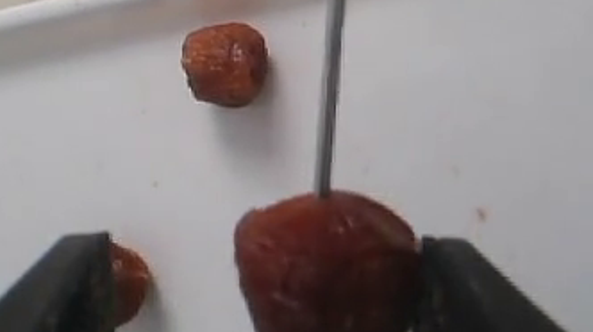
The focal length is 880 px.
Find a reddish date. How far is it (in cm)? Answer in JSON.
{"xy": [131, 273], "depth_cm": 26.2}
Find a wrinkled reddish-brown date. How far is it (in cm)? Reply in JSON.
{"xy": [325, 265], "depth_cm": 11.1}
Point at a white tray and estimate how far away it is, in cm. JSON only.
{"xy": [547, 106], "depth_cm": 25.4}
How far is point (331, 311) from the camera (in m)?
0.11
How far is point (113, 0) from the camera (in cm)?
28.2
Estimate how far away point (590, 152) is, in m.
0.25
